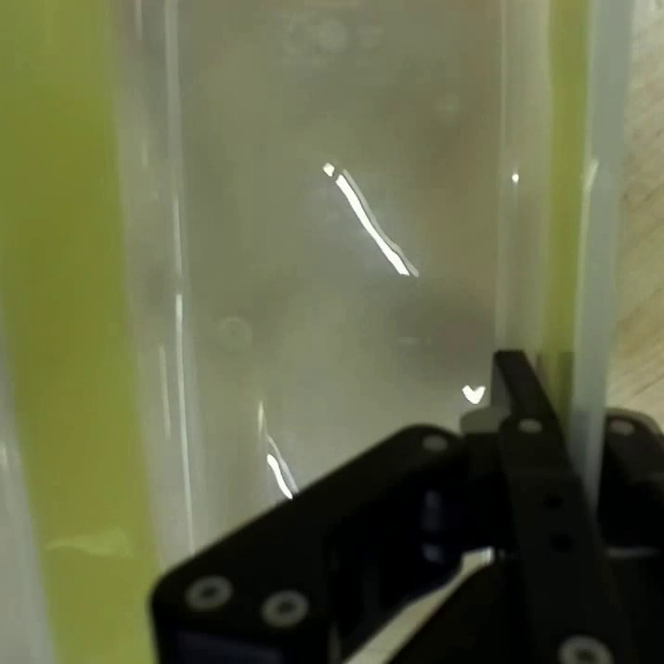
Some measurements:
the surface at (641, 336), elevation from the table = 0.0 cm
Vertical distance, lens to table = 18.7 cm
